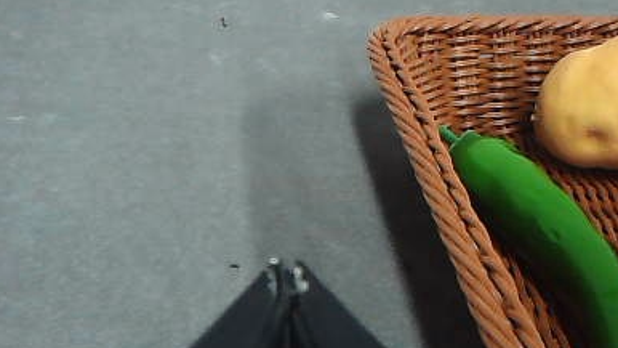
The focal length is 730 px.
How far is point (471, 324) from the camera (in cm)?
27.8
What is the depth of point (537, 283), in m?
0.280
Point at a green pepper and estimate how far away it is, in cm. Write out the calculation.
Position in the image: (569, 258)
Edges: (535, 280), (604, 239)
Size in pixels = sqrt((604 - 535)^2 + (280 - 239)^2) = 80 px
Physical size ≈ 3.0 cm
Distance = focal length * physical size / size in pixels = 730 * 3.0 / 80 = 27.4 cm
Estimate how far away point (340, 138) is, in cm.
38.7
